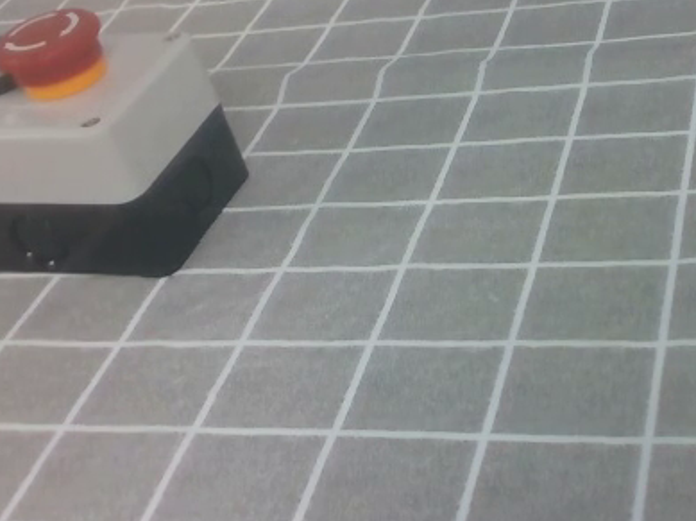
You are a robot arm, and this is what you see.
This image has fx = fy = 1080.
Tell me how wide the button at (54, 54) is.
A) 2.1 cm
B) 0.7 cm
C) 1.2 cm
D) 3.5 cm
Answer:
D) 3.5 cm
